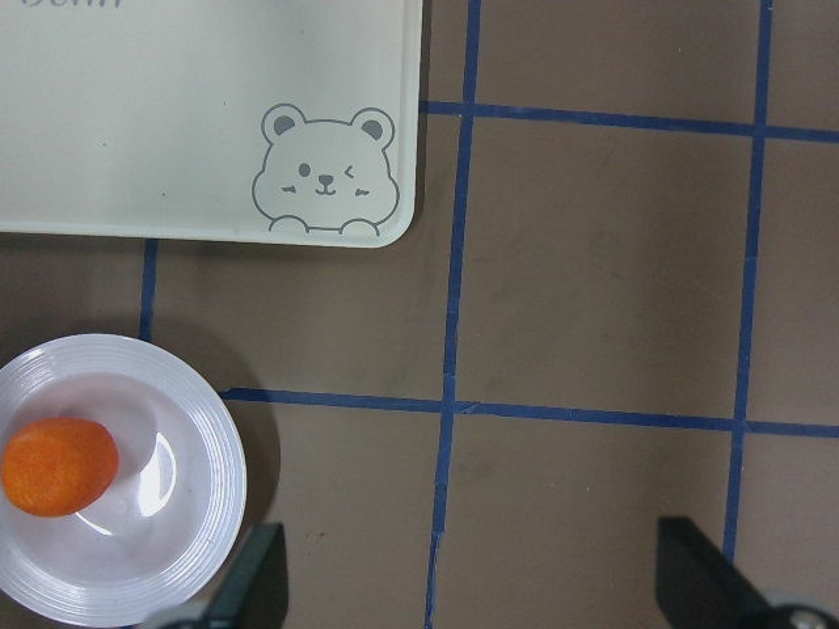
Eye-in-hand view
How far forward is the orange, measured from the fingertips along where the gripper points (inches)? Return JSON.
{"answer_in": 10.2}
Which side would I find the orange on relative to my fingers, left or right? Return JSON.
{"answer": "left"}
